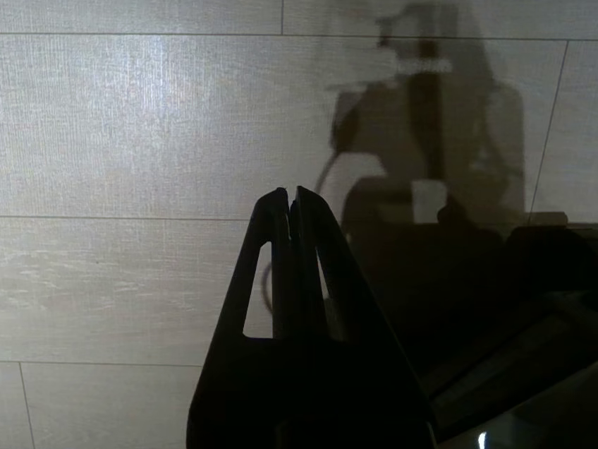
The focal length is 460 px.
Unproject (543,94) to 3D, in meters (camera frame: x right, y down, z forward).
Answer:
(0.249, -0.134, 0.501)

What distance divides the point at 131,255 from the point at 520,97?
455mm

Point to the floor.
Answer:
(9, 139)

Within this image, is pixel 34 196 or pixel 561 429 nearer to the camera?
pixel 561 429

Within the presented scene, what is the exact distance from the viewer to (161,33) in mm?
447

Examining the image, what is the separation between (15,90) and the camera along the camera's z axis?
0.45m

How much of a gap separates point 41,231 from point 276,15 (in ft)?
1.15

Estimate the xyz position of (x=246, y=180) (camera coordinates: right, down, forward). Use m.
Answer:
(-0.059, -0.049, 0.503)

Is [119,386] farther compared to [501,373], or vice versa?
[119,386]

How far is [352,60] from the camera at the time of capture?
473 millimetres

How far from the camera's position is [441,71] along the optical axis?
48.4 cm

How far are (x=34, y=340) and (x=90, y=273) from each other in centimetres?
12.6

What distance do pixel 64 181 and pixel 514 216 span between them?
503mm

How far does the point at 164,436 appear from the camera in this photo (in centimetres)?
61.3

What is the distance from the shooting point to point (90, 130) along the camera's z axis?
47.0cm

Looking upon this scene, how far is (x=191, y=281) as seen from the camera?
536mm

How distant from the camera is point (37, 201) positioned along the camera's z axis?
1.605 ft

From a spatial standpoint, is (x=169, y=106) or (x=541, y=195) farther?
(x=541, y=195)
